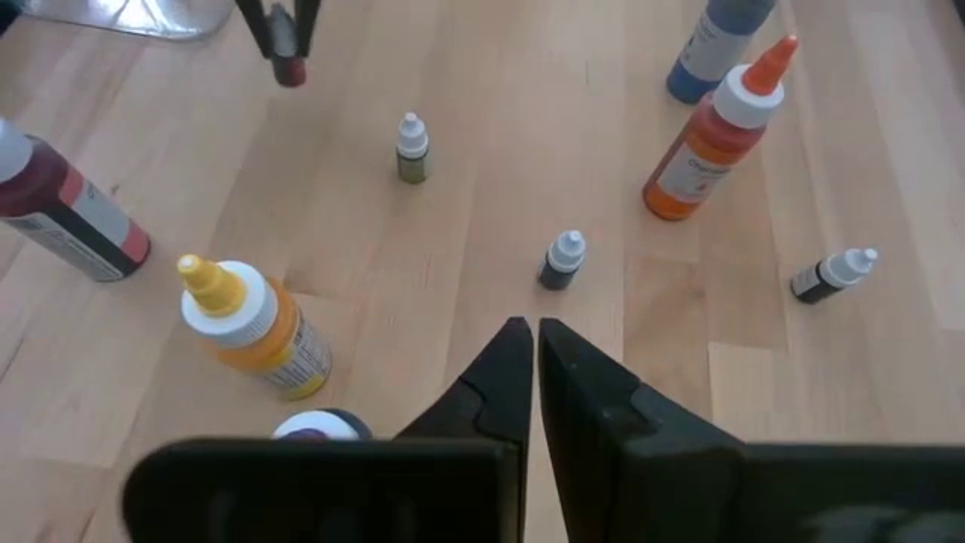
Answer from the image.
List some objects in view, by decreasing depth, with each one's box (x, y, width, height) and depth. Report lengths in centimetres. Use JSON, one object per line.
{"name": "blue bottle", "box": [666, 0, 111, 104], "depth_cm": 29.8}
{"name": "small black dropper bottle", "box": [790, 249, 89, 56], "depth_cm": 26.2}
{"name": "small black dropper bottle", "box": [538, 231, 49, 60], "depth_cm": 24.5}
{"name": "orange bottle", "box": [642, 36, 156, 184], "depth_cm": 23.2}
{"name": "dark red bottle", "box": [0, 118, 149, 164], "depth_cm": 20.1}
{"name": "yellow bottle", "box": [178, 255, 154, 145], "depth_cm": 16.0}

